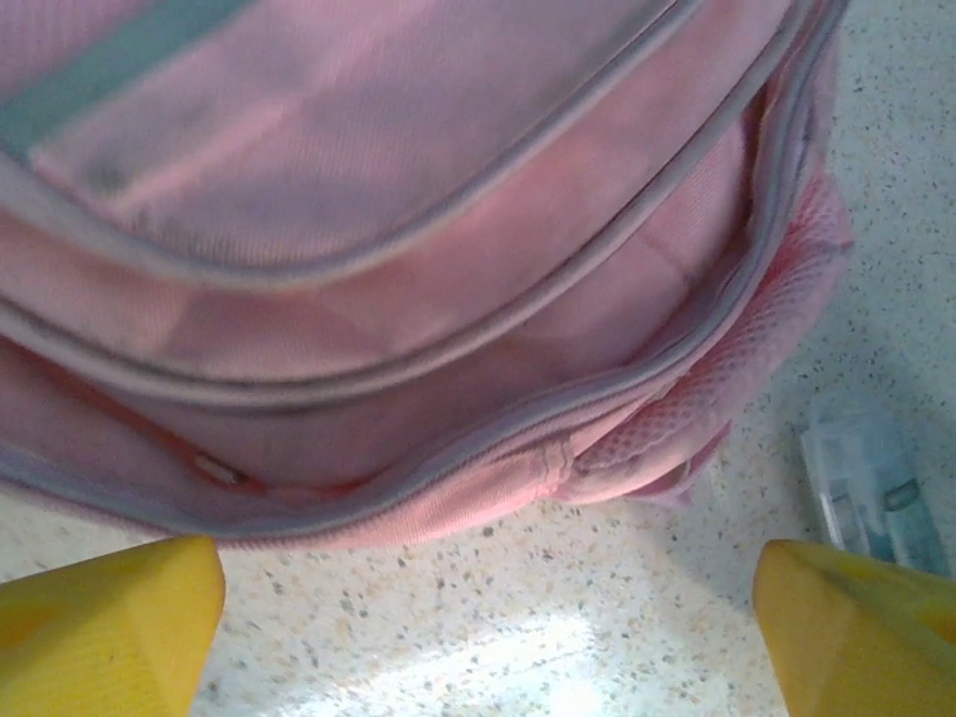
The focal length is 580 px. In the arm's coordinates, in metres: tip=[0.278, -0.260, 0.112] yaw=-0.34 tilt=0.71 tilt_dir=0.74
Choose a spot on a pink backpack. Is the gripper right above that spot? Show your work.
Pink backpack: at (380, 224)
Where the gripper would land: (412, 529)
Gap right in the image ≈ -0.014 m
Gap up in the image ≈ 0.062 m
Image right, in the arm's axes = (cos(yaw), sin(yaw)) = (cos(-0.34), sin(-0.34)) = (0.943, -0.333)
Image up, in the arm's axes = (-sin(yaw), cos(yaw)) = (0.333, 0.943)
Move = gap right · image right + gap up · image up = -0.014 · (0.943, -0.333) + 0.062 · (0.333, 0.943) = (0.007, 0.063) m
Target = tip + move = (0.278, -0.260) + (0.007, 0.063) = (0.285, -0.197) m
Length of the move = √(0.007² + 0.063²) = 0.063 m
Lined up (within 0.02 m)? 0.063 ≥ 0.02, so no
